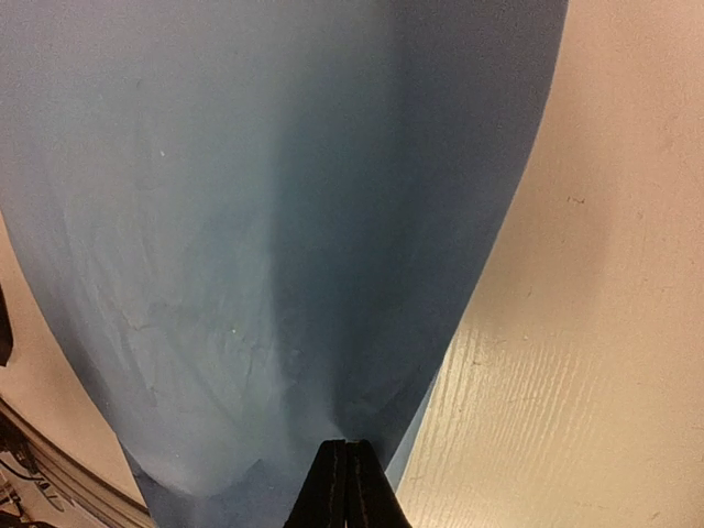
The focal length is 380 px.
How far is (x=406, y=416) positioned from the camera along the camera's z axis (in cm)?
16.3

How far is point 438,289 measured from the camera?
0.145 metres

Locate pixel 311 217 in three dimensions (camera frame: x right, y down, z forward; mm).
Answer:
(-13, -19, 150)

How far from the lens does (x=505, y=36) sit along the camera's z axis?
0.115m

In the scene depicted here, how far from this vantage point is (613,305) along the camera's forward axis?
12.7cm

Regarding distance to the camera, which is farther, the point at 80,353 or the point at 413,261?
the point at 80,353

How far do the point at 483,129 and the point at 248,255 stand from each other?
110 millimetres

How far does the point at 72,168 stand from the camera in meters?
0.200

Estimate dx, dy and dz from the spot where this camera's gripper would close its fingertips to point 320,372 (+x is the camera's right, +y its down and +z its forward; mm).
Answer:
(-13, -2, 73)

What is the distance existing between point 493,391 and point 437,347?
34 millimetres

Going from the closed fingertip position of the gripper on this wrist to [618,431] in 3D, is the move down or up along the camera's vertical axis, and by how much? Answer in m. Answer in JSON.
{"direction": "down", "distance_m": 0.027}

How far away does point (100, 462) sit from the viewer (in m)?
0.285

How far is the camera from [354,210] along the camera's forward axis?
5.70 inches

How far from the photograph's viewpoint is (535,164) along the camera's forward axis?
0.128 metres

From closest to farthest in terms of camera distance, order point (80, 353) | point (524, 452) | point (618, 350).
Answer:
point (618, 350) < point (524, 452) < point (80, 353)

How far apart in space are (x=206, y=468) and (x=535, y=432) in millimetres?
202

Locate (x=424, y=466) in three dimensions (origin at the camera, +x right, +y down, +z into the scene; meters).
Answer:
(0.040, 0.102, 0.169)

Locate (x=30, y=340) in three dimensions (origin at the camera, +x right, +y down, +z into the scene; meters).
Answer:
(-0.313, 0.076, 0.283)

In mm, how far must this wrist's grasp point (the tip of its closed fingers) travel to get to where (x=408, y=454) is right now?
93

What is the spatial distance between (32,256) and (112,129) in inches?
6.31

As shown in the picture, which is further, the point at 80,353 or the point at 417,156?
the point at 80,353

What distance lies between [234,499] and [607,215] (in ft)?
0.883

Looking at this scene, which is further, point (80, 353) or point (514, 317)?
point (80, 353)

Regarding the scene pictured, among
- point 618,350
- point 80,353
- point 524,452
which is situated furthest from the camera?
point 80,353

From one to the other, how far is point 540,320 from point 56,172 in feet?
0.991

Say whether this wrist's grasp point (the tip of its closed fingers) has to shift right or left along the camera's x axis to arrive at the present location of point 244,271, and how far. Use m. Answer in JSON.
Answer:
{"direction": "left", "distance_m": 0.047}

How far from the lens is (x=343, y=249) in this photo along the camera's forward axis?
0.150m
